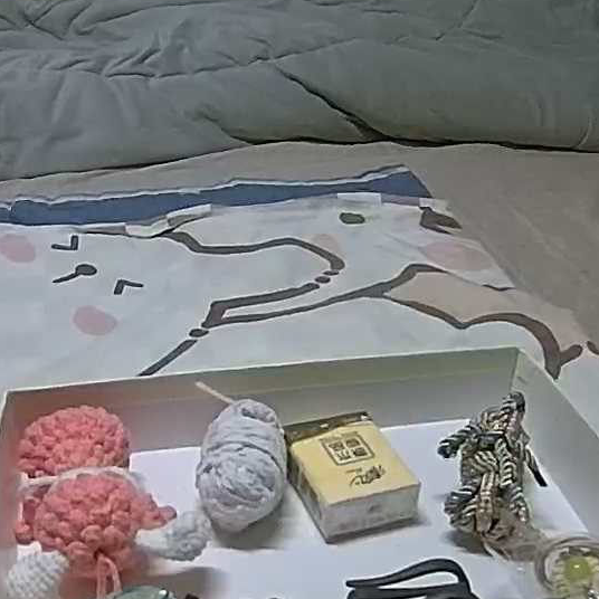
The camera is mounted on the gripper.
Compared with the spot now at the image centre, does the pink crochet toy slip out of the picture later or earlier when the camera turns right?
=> earlier
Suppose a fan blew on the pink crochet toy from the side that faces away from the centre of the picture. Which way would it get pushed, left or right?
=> right
